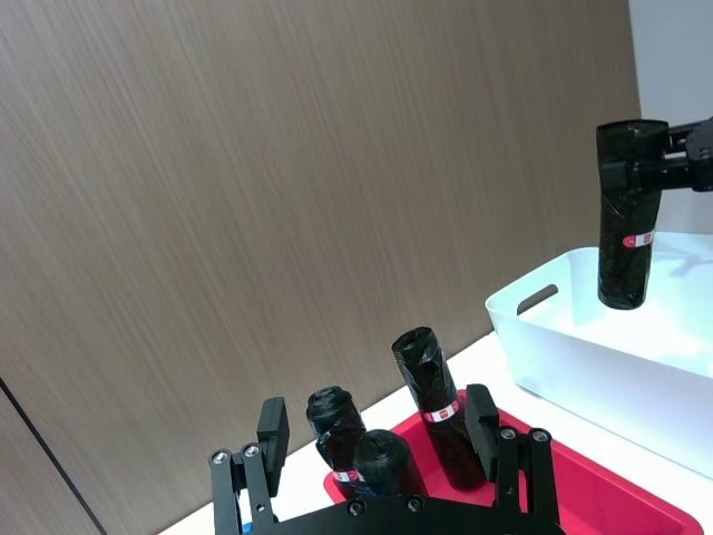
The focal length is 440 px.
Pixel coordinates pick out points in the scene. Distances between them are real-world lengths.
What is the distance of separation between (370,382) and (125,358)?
0.311 m

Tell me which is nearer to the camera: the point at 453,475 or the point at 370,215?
the point at 453,475

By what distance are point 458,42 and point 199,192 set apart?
402 mm

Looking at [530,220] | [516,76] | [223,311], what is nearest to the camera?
[223,311]

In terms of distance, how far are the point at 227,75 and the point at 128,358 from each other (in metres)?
0.329

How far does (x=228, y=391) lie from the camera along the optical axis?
0.528m

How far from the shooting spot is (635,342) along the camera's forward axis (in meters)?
0.559

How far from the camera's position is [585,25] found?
69.3 centimetres

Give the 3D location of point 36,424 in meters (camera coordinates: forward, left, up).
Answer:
(0.445, 0.330, -0.166)

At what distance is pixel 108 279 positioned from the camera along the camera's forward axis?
45.8cm

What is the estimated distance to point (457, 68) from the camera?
1.986 feet

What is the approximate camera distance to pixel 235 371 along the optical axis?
20.80 inches

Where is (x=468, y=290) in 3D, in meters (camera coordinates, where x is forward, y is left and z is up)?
(0.667, -0.167, -0.042)

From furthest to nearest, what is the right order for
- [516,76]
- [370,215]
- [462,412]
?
[516,76] > [370,215] > [462,412]

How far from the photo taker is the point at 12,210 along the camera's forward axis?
41.5 centimetres

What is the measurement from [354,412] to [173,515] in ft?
1.022

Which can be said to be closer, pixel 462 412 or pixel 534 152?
pixel 462 412

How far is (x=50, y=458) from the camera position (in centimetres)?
45.6

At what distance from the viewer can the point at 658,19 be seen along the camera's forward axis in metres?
0.694

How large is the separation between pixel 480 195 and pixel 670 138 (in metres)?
0.305

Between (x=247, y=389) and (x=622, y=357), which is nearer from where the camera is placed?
(x=622, y=357)

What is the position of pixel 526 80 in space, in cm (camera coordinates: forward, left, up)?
(66.0, -25.4, 27.5)

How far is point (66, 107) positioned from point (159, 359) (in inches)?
10.83
